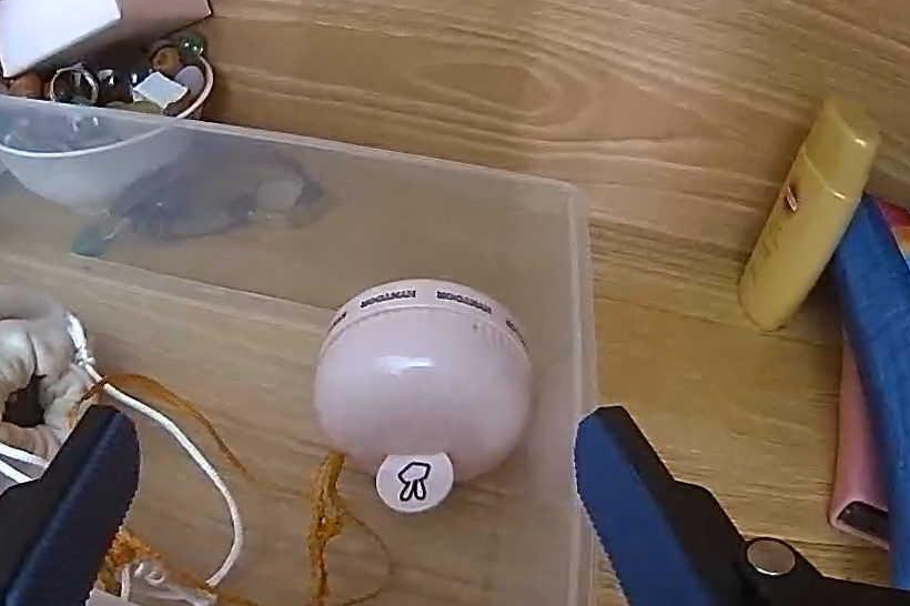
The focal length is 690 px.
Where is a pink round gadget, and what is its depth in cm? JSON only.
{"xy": [422, 369], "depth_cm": 17.2}
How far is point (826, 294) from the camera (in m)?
0.282
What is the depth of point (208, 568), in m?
0.181
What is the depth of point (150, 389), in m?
0.231
